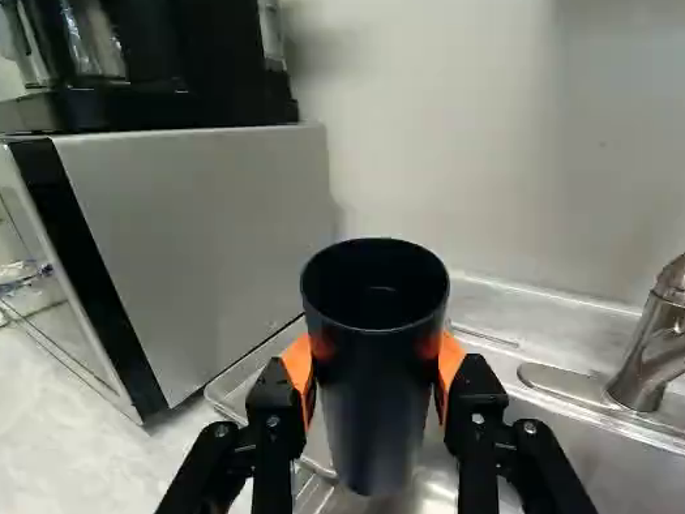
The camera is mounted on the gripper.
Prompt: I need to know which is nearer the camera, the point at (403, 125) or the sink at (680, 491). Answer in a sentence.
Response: Measured from the camera, the closer of the point at (403, 125) and the sink at (680, 491) is the sink at (680, 491).

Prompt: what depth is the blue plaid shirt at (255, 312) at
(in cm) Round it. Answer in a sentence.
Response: This image doesn't seem to have a blue plaid shirt in it.

